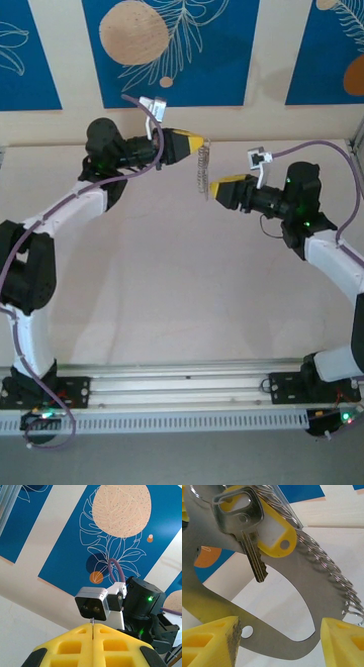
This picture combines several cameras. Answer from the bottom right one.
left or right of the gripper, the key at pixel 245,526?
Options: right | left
left

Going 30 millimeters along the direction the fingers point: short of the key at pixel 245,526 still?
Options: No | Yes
No

